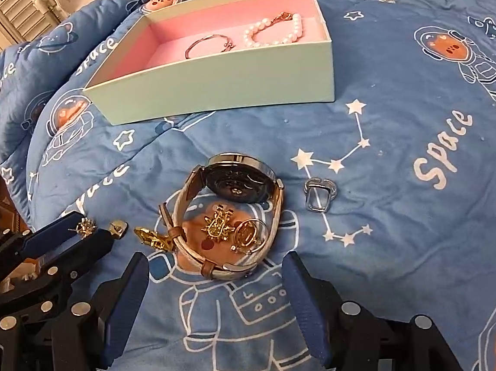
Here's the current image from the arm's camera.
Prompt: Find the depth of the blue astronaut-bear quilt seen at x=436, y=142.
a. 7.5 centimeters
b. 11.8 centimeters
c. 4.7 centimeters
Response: b

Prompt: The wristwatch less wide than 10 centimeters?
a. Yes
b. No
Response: a

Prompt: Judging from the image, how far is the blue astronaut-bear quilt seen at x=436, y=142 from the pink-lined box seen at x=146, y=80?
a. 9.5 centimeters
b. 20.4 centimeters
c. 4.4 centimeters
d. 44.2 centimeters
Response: b

